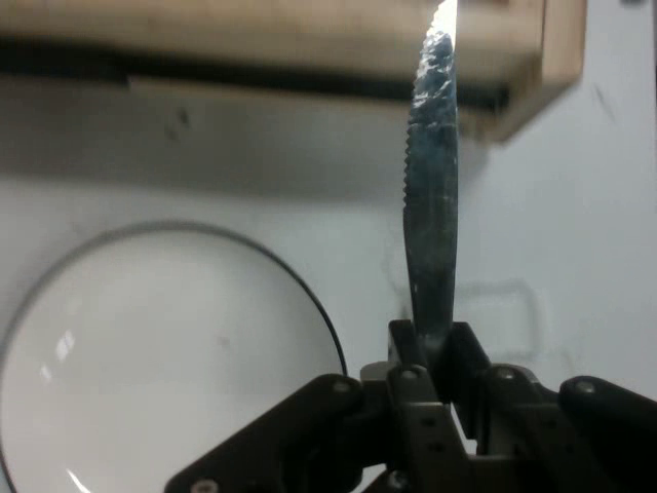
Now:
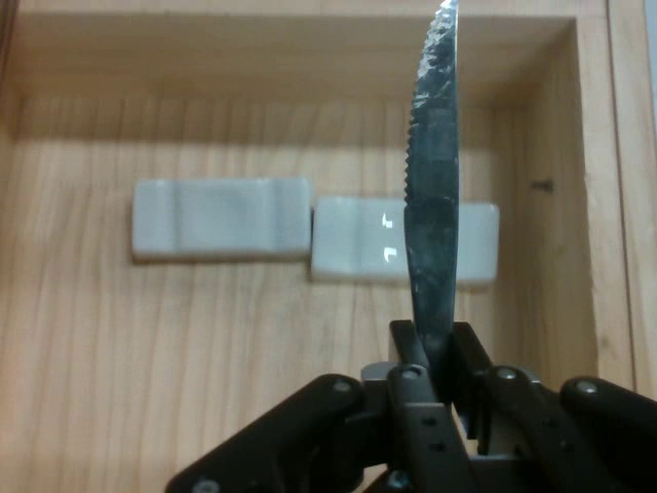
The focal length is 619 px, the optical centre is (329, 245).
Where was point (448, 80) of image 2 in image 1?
moved
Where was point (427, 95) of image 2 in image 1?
moved
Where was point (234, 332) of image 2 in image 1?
out of view
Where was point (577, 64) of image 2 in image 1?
out of view
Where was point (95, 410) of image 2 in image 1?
out of view
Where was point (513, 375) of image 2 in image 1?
on the gripper
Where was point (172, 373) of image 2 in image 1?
out of view
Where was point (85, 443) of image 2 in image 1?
out of view
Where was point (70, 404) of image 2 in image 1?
out of view
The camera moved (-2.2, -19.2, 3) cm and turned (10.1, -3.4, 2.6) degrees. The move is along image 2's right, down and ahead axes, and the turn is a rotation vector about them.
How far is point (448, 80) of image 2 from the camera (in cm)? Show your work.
Match in image 1: it moved, so can't triangulate
Estimated depth ≈ 17.0 cm
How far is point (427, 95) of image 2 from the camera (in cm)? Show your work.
Match in image 1: it moved, so can't triangulate
Estimated depth ≈ 17.1 cm
